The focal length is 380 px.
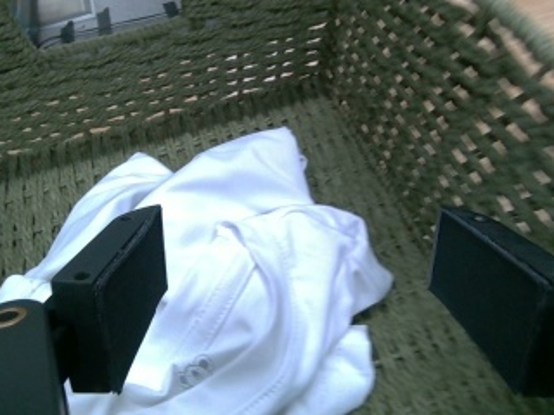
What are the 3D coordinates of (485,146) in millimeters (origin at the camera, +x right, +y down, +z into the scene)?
(77, -23, 140)

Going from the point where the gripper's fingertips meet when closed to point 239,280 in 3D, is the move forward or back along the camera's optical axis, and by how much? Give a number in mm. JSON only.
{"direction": "forward", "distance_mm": 37}

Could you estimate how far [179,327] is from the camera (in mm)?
142

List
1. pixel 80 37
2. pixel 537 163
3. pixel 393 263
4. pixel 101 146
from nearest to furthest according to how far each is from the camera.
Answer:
pixel 537 163
pixel 393 263
pixel 101 146
pixel 80 37

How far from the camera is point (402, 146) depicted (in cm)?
19.5

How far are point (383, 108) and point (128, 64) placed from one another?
0.145 m

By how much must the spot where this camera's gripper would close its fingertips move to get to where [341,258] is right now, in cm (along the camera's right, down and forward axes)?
(2.3, 1.5, 5.7)

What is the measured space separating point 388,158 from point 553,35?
19.9 centimetres

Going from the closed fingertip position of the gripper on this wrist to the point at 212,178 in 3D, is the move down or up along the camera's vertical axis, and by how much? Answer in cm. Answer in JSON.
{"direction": "up", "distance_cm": 2.1}

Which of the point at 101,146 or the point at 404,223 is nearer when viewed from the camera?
the point at 404,223

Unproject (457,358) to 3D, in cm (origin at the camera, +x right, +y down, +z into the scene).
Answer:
(8.3, 7.0, 17.4)

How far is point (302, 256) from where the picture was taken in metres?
0.167

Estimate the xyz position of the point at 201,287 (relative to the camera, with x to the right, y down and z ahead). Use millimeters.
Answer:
(-29, 31, 146)

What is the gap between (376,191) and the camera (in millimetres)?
221

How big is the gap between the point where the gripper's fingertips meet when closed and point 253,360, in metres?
0.055

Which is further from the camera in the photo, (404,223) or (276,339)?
(404,223)

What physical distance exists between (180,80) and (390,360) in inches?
7.73

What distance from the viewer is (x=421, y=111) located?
0.171 meters

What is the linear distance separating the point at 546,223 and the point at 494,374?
8.4 cm

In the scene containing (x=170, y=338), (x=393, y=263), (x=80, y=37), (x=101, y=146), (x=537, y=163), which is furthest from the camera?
(x=80, y=37)

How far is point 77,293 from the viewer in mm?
65

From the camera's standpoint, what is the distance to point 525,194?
0.429 ft

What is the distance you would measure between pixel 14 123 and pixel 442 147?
0.237m

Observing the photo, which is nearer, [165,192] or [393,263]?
[165,192]

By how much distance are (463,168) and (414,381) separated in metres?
0.096

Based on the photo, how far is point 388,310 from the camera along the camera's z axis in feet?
0.608

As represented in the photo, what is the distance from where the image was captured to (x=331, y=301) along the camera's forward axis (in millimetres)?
161
